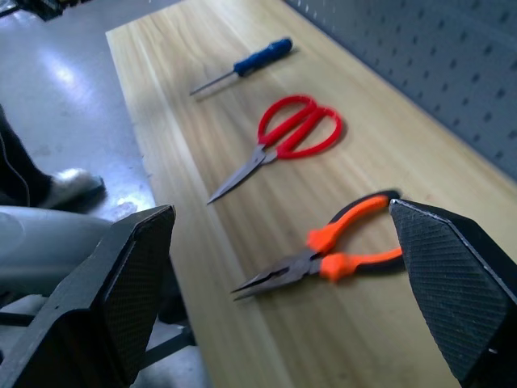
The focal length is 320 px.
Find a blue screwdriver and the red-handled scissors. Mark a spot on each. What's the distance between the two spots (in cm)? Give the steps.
Blue screwdriver: at (279, 48), depth ≈ 42.6 cm
Red-handled scissors: at (305, 120), depth ≈ 34.7 cm
Difference across the image ≈ 11.8 cm
Depth difference = 42.6 - 34.7 = 7.9 cm
Distance = √(difference across the image² + depth difference²) = √(11.8² + 7.9²) = 14.2 cm
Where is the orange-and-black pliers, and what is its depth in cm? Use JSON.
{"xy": [336, 266], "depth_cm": 24.5}
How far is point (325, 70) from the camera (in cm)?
39.2
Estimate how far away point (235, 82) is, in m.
0.41
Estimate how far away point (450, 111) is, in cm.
31.5
